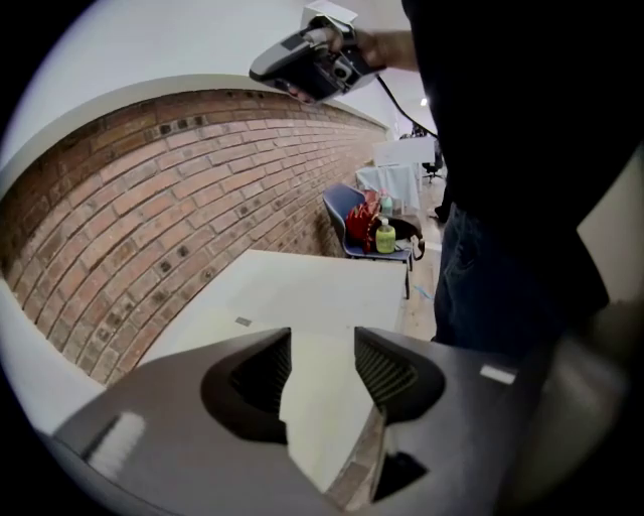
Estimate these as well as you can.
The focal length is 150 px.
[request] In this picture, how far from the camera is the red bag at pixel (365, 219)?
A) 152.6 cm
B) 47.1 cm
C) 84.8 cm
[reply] C
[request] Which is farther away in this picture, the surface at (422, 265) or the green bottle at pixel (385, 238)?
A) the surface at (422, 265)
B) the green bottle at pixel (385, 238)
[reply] A
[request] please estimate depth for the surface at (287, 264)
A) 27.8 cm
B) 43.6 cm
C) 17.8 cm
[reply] B
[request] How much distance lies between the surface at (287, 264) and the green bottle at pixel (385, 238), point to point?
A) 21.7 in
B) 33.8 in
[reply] A
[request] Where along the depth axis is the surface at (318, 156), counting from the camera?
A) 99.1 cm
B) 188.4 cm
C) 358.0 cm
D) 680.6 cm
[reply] A
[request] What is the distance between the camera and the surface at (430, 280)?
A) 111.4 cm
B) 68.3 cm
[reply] A
